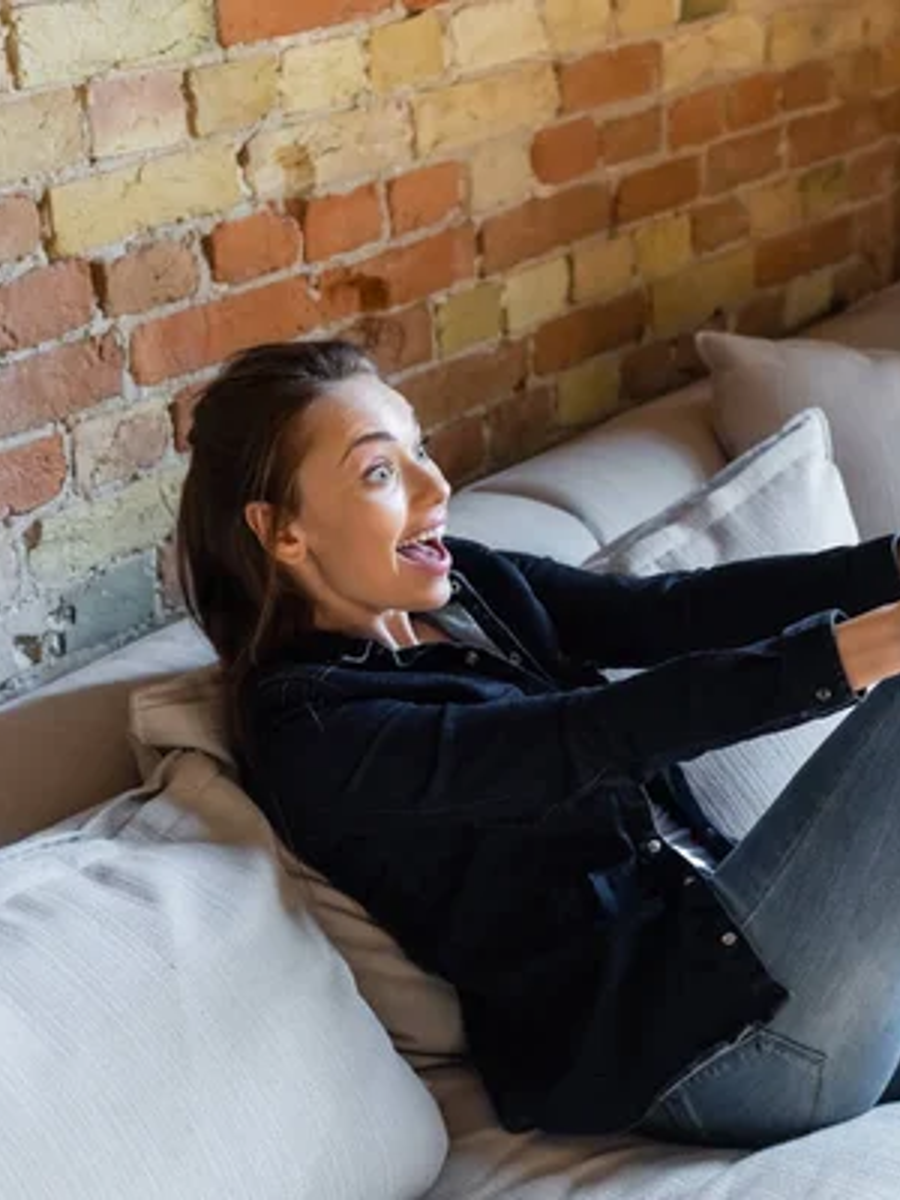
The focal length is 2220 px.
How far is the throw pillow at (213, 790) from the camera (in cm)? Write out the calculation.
Endpoints: (149, 685), (434, 1064)
True size: about 36.6 cm
Size in pixels = sqrt((434 - 149)^2 + (1064 - 685)^2) = 474 px
Distance from the camera = focal length * true size / size in pixels = 2220 * 36.6 / 474 = 171.4 cm
